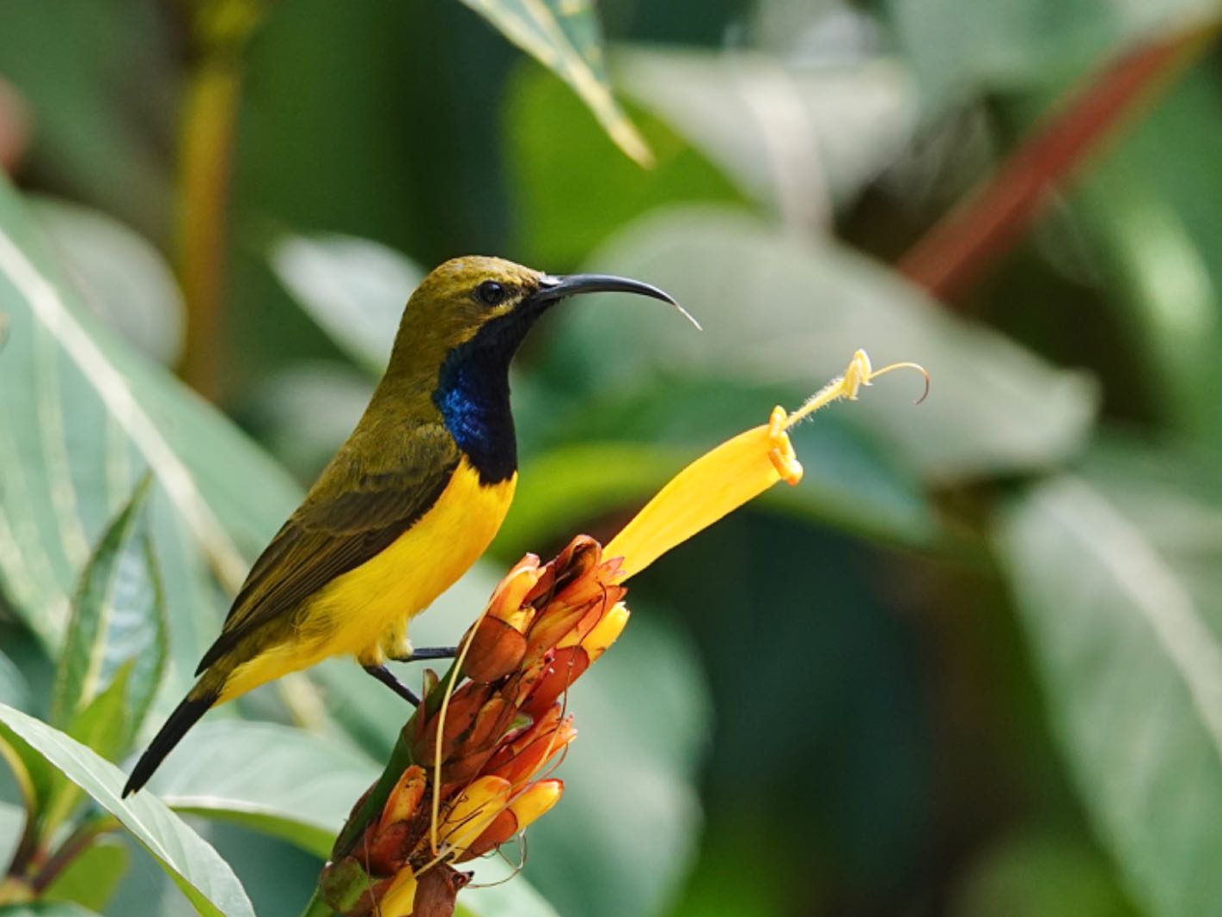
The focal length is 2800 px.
how much further is the broad green leaf seen at (51, 398) than the spot at (407, 872) from the cam

197 mm

Tell me the depth offset from the sunbird seen at (389, 495) to the spot at (33, 583).

109 mm

please estimate depth for the spot at (320, 631)

371 mm

What's the camera's distance to the spot at (457, 509)?

368 mm

Give an estimate of the distance between the spot at (407, 872) and the broad green leaf seen at (51, 398).

222 mm

